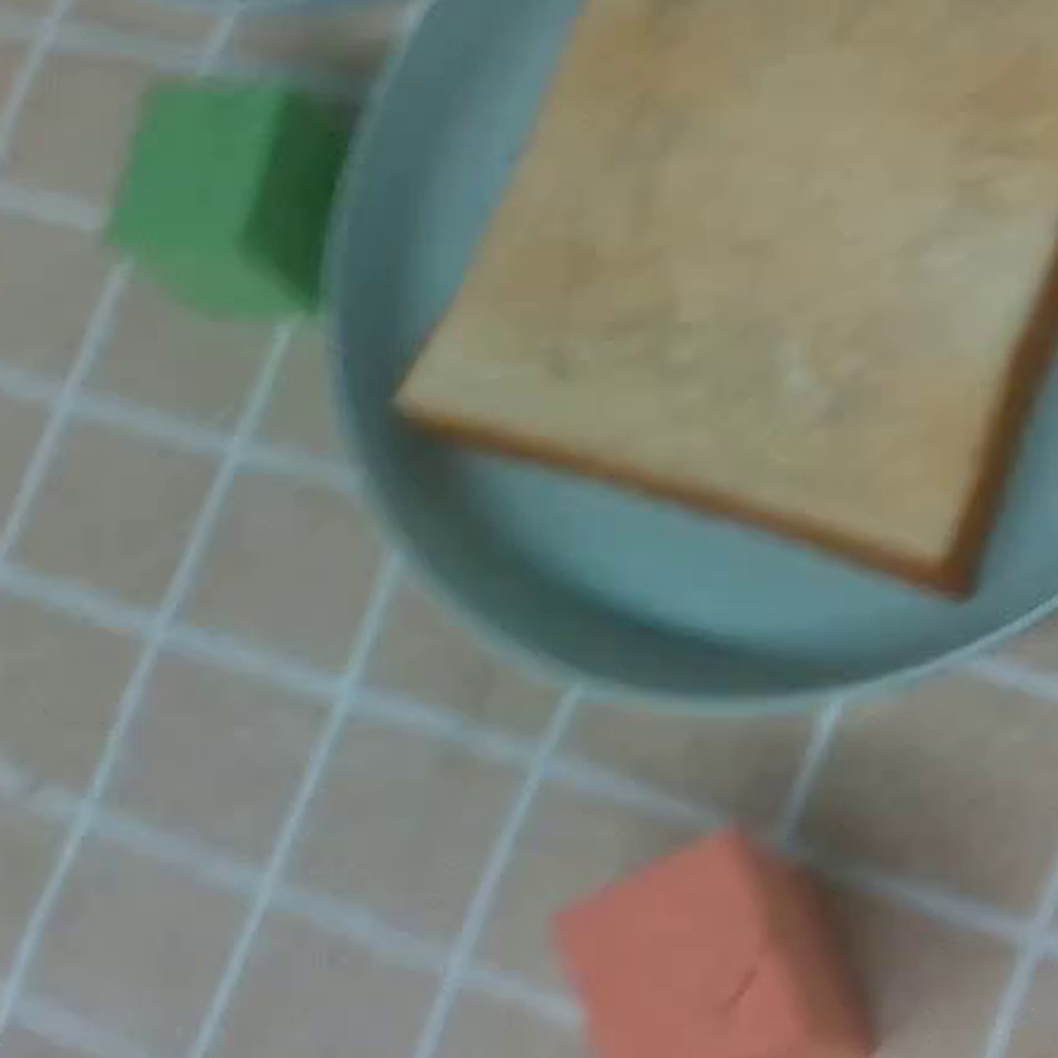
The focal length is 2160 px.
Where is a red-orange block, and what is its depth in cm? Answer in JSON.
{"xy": [713, 978], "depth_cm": 33.6}
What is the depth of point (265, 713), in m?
0.426
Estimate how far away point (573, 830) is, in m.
0.390
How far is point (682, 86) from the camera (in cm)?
39.7
